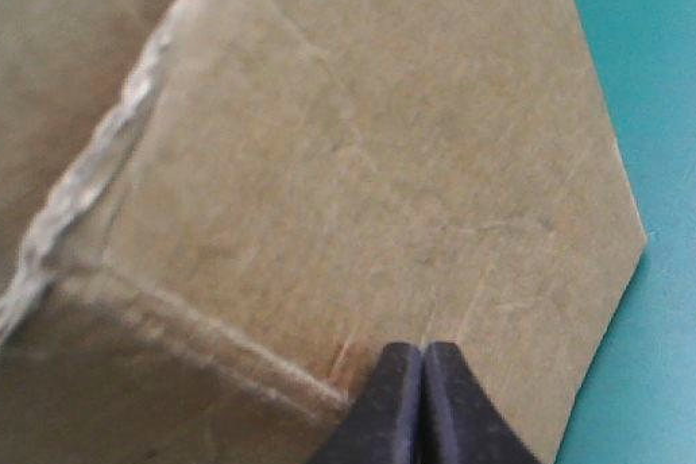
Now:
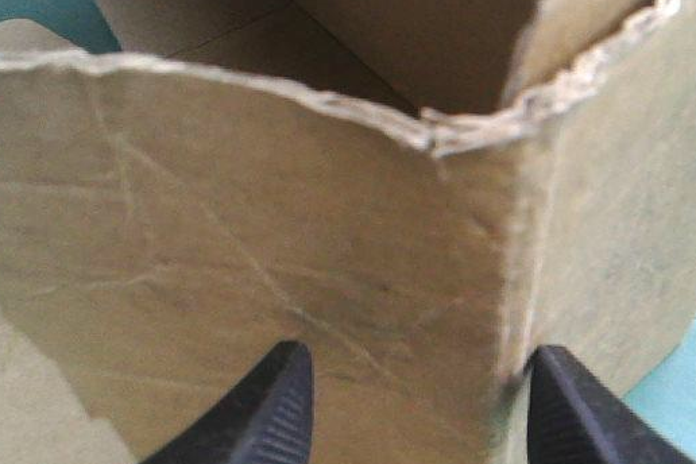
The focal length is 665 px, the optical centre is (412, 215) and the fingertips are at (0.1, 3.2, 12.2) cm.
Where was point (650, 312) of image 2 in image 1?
[552, 248]
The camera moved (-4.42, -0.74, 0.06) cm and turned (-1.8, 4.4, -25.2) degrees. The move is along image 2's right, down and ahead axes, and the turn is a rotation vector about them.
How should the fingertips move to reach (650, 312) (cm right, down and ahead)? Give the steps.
In image 1: (552, 248)
Lens distortion: small
With the camera's turn undone = (552, 248) rotated by (1.8, -4.4, 25.2) degrees = (478, 272)
Disparity in x = 478 - 650 = -172 px
Pixels from centre = 478 - 412 = 66 px
Depth = (focal length * move right - pixels from centre * move ahead) / disparity = (665 * (-4.42) - 66 * 0.06) / (-172) = (-2939.3 - 3.96) / (-172) = -2943.26 / (-172) = 17.1 cm
Right of the camera = (x - centre x) * depth / focal length = (650 - 412) * 17.1 / 665 = 6.1 cm
Down from the camera = (y - centre y) * depth / focal length = (312 - 215) * 17.1 / 665 = 2.5 cm
Offset = (right, down, depth) - fingertips = (6.1, 2.5, 17.1) - (0.1, 3.2, 12.2) = (6.0, -0.7, 4.9) cm
Is that point where the fingertips would close? no
